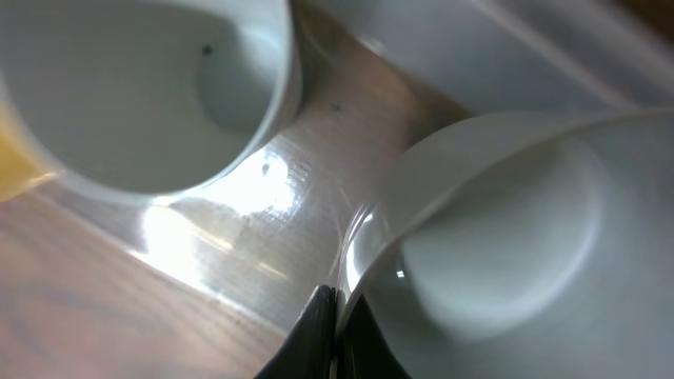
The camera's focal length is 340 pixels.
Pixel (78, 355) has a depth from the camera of 207 mm.
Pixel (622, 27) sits 157 mm from the camera.
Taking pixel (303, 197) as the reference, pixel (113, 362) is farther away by 29 mm.
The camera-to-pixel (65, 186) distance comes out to 181 mm.
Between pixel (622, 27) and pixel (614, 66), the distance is 17 mm.
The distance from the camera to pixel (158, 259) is 189 mm.
